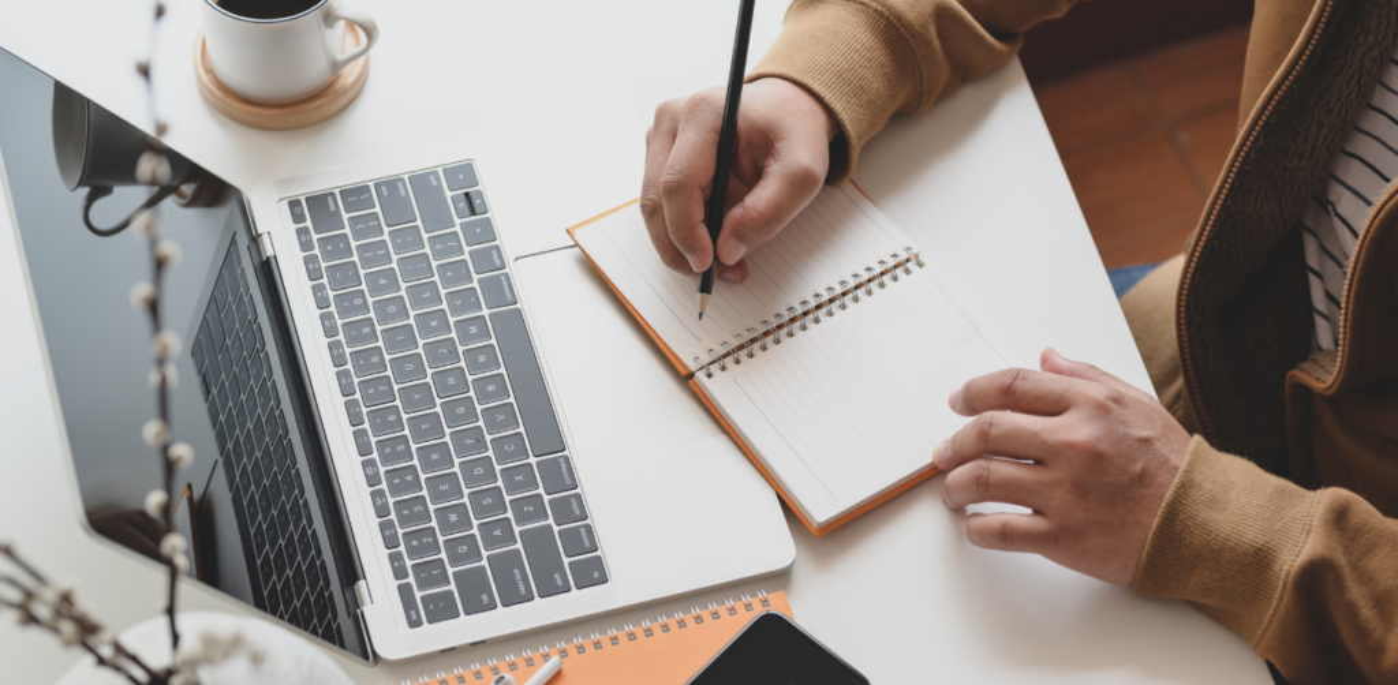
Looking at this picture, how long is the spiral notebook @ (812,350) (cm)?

25.7 cm

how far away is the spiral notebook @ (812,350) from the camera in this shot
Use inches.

33.0 in

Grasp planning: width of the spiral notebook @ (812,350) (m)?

0.168 m

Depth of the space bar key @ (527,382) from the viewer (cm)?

82.5 cm

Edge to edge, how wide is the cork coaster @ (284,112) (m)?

0.103 m

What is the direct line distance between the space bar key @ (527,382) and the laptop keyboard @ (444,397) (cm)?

5.0 cm

